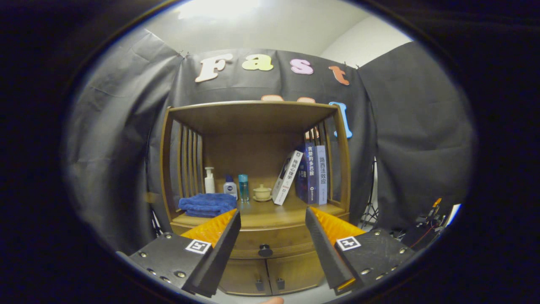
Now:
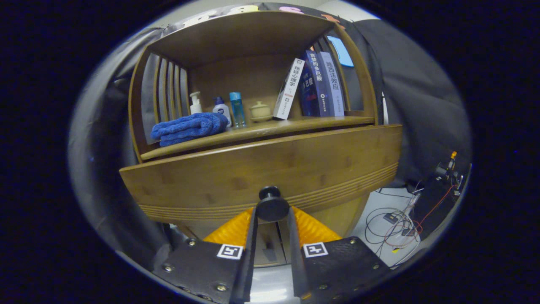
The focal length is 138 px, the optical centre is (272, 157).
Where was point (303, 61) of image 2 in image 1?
[301, 154]
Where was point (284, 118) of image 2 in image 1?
[280, 204]
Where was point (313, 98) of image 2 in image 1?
[305, 188]
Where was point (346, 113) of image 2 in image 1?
[328, 202]
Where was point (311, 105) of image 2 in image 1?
[302, 192]
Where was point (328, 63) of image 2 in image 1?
[321, 158]
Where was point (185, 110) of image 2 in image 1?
[199, 177]
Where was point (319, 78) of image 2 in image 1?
[311, 173]
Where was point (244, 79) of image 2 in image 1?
[250, 157]
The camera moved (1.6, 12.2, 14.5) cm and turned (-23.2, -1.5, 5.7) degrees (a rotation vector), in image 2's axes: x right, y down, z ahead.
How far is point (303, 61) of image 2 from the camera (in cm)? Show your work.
Same point in image 1: (301, 154)
Lens distortion: too large to triangulate
Depth by eye ~ 34.4 cm
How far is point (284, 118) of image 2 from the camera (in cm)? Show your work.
Same point in image 1: (280, 204)
Lens distortion: too large to triangulate
Depth by eye ~ 40.9 cm
